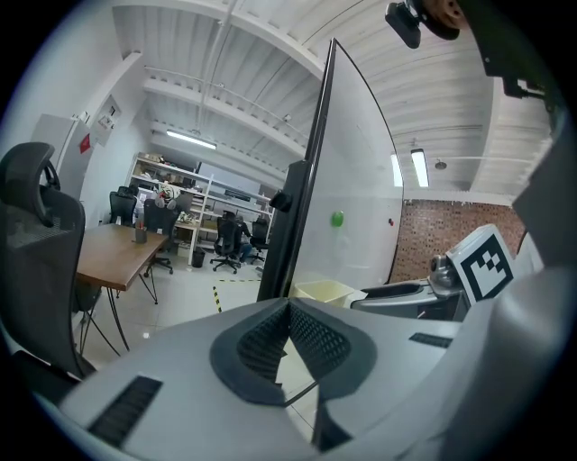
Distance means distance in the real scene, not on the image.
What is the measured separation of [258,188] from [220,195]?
1.549 metres

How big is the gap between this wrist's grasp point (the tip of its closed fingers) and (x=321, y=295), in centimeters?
17.2

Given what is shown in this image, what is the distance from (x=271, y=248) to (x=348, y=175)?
9.06 inches

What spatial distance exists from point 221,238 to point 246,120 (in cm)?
237.3

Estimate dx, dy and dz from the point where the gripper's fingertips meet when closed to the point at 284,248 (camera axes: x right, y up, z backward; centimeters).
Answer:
(-1.5, 2.7, -6.7)

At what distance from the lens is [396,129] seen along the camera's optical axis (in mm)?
1642

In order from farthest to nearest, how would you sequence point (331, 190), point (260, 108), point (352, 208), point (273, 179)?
1. point (273, 179)
2. point (260, 108)
3. point (352, 208)
4. point (331, 190)

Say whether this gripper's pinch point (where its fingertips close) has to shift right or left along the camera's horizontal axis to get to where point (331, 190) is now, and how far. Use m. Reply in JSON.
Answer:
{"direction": "right", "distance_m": 0.068}

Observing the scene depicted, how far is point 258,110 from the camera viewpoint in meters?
2.033

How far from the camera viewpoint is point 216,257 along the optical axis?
121.76 inches

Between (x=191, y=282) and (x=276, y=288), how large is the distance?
90.95 inches

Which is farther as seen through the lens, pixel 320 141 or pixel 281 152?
pixel 281 152

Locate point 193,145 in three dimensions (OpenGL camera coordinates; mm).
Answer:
(-2945, 2569, -3278)

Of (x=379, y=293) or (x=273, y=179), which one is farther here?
(x=273, y=179)

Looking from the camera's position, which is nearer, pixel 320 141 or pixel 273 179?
pixel 320 141

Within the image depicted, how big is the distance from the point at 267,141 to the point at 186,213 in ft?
8.719

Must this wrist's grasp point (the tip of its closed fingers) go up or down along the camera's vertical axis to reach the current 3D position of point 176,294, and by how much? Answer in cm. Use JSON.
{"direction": "down", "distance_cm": 80.2}

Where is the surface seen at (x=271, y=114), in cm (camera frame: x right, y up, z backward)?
(-33.0, 213.6, -209.4)

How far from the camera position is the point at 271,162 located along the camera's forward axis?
4.257 metres

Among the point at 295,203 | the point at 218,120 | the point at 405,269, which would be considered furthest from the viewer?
the point at 405,269

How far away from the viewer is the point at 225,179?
4.868 m

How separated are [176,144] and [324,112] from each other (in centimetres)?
500.7

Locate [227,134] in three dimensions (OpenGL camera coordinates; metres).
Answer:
(-1.614, 2.471, -2.962)

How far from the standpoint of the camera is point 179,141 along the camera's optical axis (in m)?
3.020

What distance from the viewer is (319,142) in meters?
0.202

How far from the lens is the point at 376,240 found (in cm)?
50.0

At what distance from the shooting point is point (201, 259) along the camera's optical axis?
2.358m
